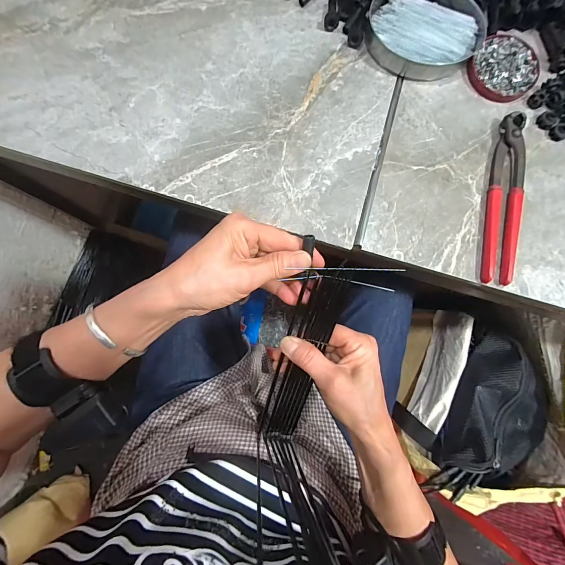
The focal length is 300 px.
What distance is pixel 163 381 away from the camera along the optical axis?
43.7 cm

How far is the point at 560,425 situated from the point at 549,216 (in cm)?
34.9

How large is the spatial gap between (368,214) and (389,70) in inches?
7.27

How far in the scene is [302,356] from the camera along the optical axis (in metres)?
0.273

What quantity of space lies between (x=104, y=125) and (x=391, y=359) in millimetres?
481

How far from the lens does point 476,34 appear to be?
36.0 cm

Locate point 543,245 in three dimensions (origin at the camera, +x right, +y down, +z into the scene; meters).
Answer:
(0.301, -0.043, 0.345)

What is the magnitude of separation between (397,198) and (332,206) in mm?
77

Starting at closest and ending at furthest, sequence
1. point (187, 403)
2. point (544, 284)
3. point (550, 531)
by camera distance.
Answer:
point (544, 284)
point (187, 403)
point (550, 531)

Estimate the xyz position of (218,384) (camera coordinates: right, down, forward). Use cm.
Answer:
(-9.7, 15.5, 45.6)

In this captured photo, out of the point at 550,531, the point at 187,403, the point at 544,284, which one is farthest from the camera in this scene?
the point at 550,531

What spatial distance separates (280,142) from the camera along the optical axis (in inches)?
13.73

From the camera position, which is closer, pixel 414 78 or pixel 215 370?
pixel 414 78

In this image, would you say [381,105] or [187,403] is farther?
[187,403]

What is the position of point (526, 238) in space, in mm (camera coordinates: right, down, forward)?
(279, -50, 343)

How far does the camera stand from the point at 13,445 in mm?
247

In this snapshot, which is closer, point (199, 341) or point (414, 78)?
point (414, 78)

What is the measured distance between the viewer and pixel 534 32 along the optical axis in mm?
381

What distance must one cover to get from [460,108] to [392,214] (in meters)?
0.163

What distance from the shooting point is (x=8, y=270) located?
687mm

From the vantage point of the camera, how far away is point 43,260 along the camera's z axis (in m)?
0.782

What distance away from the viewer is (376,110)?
1.182 ft

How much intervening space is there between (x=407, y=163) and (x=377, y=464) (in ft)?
1.058
